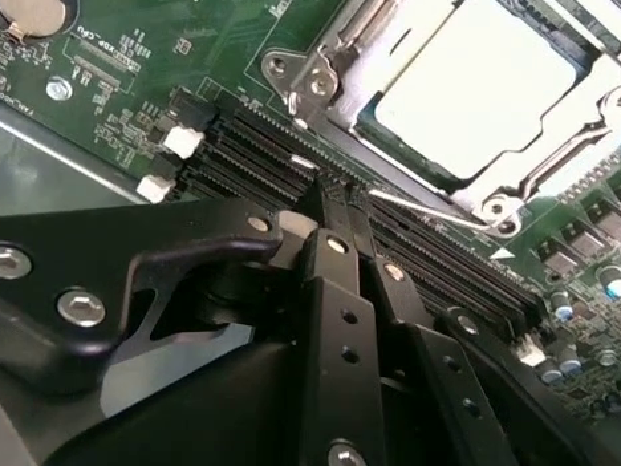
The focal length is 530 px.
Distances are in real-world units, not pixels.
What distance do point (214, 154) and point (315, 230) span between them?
59 millimetres

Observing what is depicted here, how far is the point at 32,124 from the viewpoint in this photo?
170 mm

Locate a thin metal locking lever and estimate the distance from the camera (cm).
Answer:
(430, 210), 17.8 cm

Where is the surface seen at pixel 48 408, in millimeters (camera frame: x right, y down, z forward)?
(-34, 22, 66)

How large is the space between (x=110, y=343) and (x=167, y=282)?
2.5cm

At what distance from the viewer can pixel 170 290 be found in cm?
9.5

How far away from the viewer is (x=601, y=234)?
0.584ft

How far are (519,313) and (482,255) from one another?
30 mm

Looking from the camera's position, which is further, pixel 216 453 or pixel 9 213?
pixel 9 213

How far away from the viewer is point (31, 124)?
0.17 m

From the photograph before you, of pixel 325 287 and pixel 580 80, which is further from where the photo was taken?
pixel 580 80

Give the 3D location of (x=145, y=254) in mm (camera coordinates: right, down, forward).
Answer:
(-27, 3, 85)

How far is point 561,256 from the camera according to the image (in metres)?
0.18

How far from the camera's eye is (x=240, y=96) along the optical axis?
160 mm

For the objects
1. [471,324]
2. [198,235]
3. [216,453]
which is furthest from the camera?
[471,324]

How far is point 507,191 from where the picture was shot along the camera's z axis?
0.17 meters

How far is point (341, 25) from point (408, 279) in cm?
6.9

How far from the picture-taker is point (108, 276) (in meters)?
0.08

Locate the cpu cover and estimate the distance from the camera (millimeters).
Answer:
[333,59], 146 millimeters
